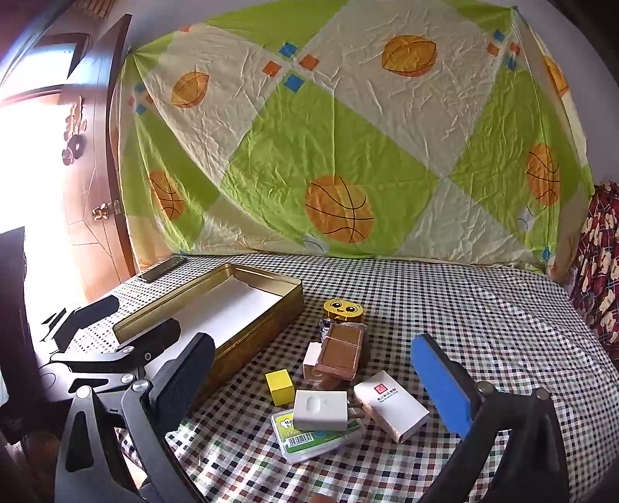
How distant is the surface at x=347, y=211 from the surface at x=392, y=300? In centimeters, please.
Approximately 22.1 centimeters
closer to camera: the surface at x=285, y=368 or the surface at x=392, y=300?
The surface at x=285, y=368
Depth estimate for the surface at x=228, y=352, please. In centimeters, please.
Approximately 25.8 centimeters
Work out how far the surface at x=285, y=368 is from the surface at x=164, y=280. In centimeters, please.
Approximately 44.7 centimeters
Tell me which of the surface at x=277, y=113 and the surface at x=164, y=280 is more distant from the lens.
The surface at x=164, y=280
